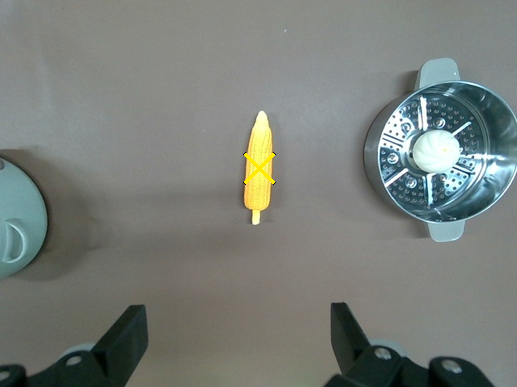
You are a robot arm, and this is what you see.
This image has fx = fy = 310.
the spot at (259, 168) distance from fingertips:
40.2cm.
